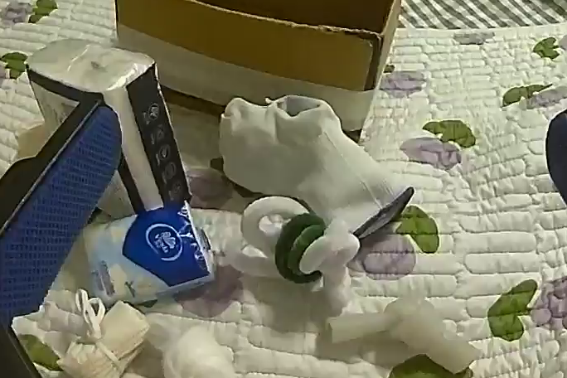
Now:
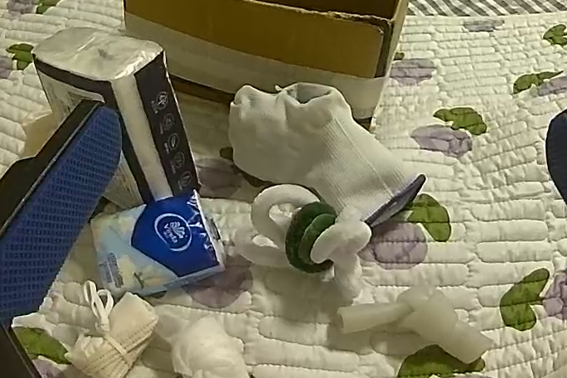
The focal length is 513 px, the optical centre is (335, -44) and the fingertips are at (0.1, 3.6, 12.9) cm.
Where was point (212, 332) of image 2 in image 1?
[203, 341]
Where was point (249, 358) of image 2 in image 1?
[238, 366]
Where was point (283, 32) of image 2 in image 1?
[275, 45]
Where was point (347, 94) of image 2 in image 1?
[337, 106]
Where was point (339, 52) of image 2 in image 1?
[329, 65]
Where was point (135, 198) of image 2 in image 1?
[127, 208]
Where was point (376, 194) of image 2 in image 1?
[365, 206]
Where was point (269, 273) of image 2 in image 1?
[259, 283]
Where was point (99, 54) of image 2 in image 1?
[91, 66]
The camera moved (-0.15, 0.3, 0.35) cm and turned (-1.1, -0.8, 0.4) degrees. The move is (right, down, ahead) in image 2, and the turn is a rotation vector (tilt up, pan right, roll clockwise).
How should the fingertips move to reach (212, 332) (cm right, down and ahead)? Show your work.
Match in image 1: (203, 341)
Lens distortion: too large to triangulate
Estimated depth: about 21.1 cm
Right of the camera: about -6.5 cm
Down from the camera: about 19.8 cm
From the fingertips = (right, down, depth) - fingertips = (-6.5, 19.8, 21.1) - (0.1, 3.6, 12.9) = (-6.6, 16.2, 8.2) cm
Is that point where the fingertips would close? no
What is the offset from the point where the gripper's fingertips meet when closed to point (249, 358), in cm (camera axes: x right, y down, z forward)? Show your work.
Match in image 1: (238, 366)
Lens distortion: too large to triangulate
Estimated depth: about 20.4 cm
Right of the camera: about -4.5 cm
Down from the camera: about 21.0 cm
From the fingertips = (right, down, depth) - fingertips = (-4.5, 21.0, 20.4) - (0.1, 3.6, 12.9) = (-4.6, 17.4, 7.5) cm
Is that point where the fingertips would close? no
